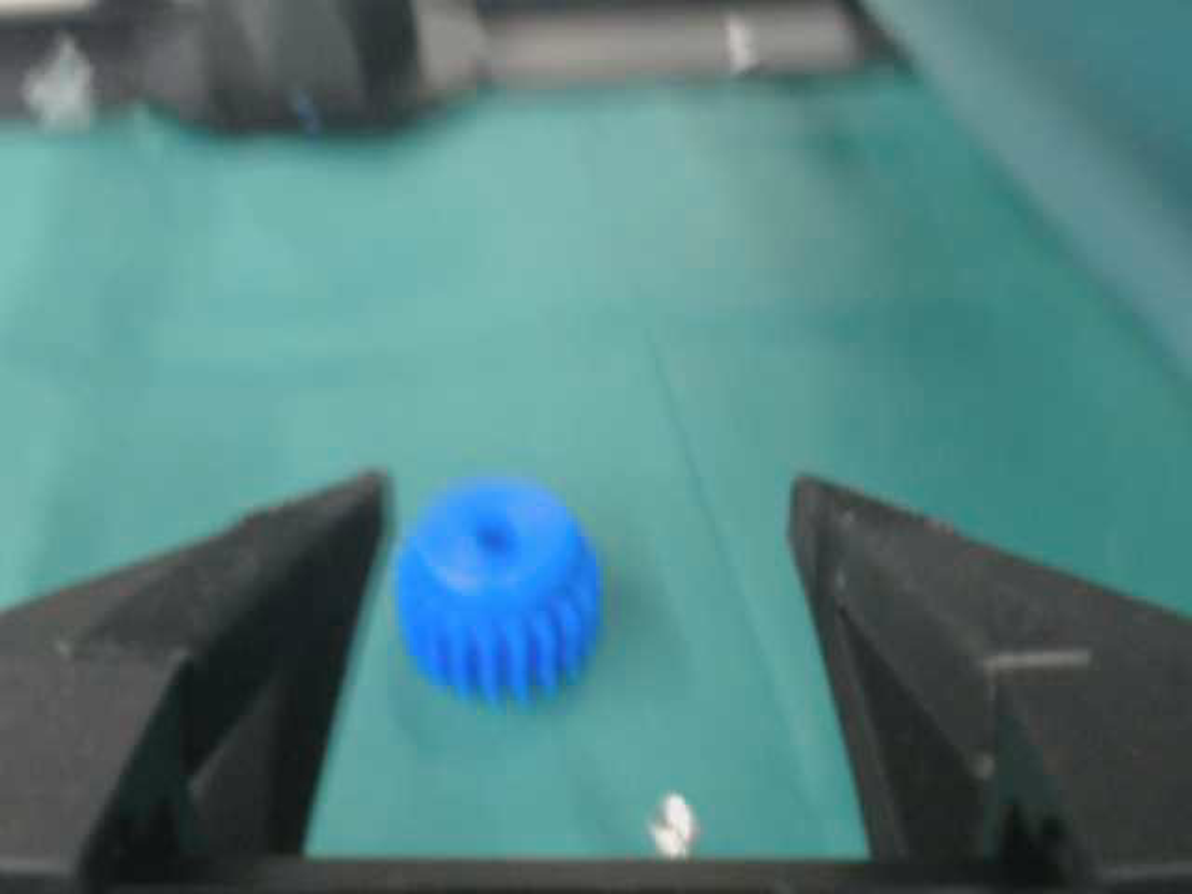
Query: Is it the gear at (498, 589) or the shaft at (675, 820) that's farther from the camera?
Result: the gear
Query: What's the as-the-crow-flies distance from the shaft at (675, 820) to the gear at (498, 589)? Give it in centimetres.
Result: 8.9cm
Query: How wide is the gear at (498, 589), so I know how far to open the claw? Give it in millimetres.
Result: 65mm
